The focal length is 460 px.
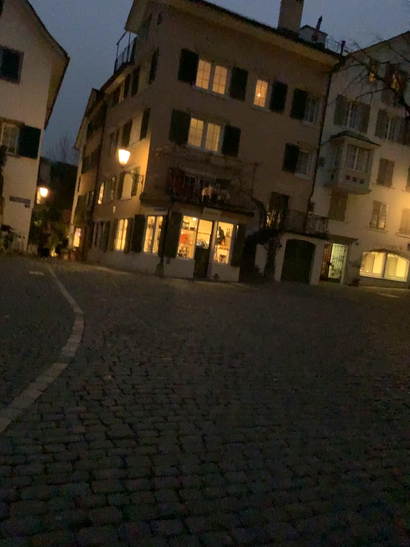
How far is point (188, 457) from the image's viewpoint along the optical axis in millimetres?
2787

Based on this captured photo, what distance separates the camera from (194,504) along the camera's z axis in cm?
229

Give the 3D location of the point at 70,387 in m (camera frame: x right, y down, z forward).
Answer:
(-1.10, 0.98, 3.75)

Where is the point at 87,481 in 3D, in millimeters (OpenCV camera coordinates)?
(-608, 1111, 2377)

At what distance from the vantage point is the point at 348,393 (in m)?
4.59

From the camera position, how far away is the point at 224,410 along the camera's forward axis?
3.69 metres

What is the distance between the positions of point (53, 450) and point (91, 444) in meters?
0.23

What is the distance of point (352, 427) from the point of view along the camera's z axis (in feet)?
12.0

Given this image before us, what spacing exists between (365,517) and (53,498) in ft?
5.17

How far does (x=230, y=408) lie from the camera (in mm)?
3762

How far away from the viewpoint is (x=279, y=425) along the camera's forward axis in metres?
3.52

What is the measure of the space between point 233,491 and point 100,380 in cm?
189

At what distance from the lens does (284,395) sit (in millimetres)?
4285

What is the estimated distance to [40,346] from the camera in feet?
15.6

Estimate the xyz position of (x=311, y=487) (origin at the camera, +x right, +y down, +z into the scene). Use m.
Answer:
(0.62, 1.26, 2.62)
